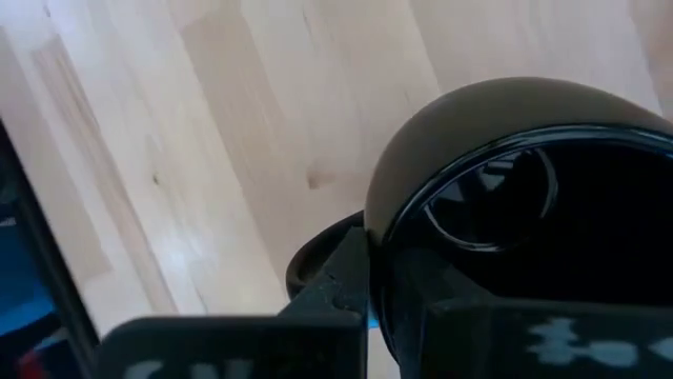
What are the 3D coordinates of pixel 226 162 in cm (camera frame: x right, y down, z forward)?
(-7.5, -1.8, 23.4)

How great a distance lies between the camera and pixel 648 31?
163mm

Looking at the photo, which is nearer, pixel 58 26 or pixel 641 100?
pixel 641 100

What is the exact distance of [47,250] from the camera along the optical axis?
0.962ft

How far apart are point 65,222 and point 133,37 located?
16.5 cm

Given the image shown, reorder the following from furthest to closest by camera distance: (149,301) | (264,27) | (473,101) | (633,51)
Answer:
(149,301) > (264,27) > (633,51) > (473,101)

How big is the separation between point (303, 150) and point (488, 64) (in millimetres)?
116

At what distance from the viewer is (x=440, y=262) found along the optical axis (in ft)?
0.265

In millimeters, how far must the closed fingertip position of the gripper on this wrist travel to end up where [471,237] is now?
74

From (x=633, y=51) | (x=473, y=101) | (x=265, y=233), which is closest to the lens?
(x=473, y=101)

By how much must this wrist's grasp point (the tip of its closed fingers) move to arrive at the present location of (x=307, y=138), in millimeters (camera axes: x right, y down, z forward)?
(-29, -50, 107)

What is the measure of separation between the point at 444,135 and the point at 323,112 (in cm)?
12.6

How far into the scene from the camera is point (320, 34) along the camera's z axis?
0.666 ft

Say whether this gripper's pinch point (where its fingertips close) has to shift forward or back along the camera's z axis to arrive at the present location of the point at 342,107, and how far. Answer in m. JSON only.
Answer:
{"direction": "forward", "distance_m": 0.098}

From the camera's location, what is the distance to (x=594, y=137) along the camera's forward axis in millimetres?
77

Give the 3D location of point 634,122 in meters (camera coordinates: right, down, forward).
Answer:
(0.068, -0.015, 0.078)

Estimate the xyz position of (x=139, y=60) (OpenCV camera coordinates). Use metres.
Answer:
(-0.138, -0.090, 0.238)

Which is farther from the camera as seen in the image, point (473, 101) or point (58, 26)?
point (58, 26)

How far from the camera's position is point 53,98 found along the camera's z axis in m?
0.265

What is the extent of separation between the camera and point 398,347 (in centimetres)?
7.9

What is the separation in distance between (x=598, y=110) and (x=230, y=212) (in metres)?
0.212

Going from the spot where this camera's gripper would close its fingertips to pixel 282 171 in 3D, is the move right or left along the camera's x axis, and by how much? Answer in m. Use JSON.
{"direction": "left", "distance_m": 0.046}

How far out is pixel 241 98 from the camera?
0.223 metres

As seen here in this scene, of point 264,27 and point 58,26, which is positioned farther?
point 58,26

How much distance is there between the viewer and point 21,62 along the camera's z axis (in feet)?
0.875

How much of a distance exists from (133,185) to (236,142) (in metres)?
0.096

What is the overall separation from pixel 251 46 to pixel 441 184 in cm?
17.6
